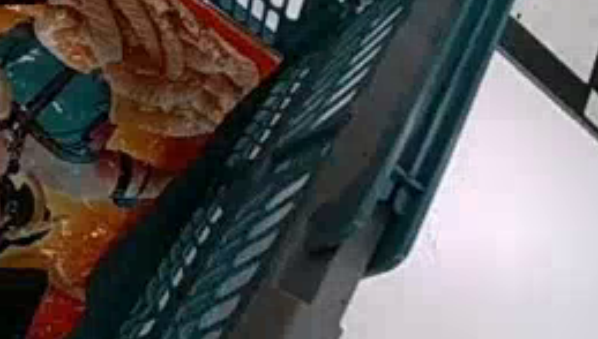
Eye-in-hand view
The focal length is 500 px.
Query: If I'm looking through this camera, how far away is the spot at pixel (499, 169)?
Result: 33.5 cm or so.
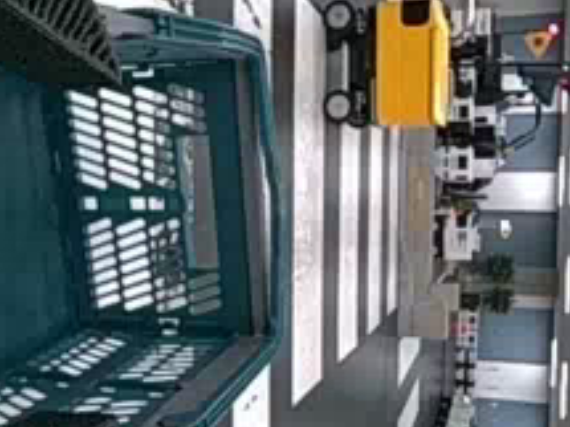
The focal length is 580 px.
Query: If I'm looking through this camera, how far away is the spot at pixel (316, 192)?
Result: 345.7 cm or so.
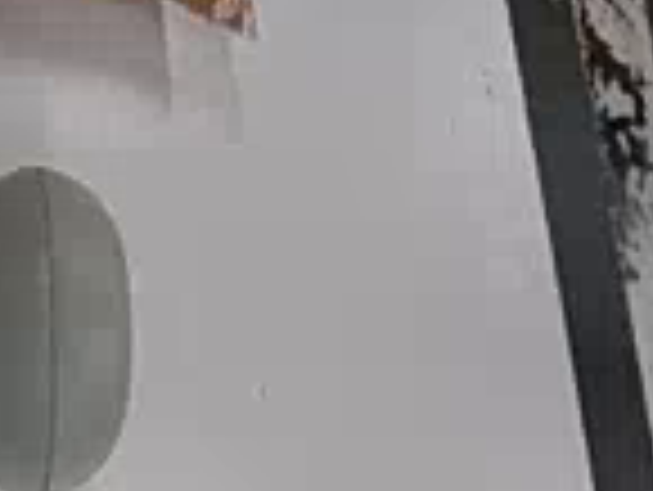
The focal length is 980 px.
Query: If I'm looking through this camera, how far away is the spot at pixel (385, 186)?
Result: 42.3 cm or so.
